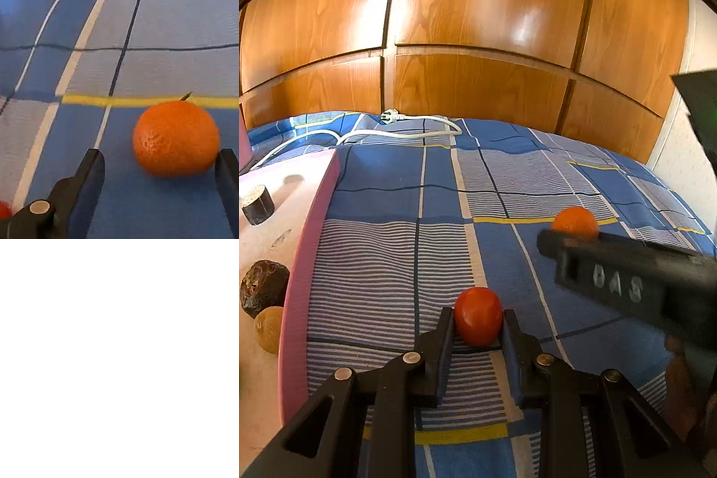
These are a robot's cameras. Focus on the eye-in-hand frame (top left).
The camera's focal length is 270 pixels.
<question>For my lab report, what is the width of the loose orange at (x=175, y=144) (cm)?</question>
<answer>roughly 3.6 cm</answer>
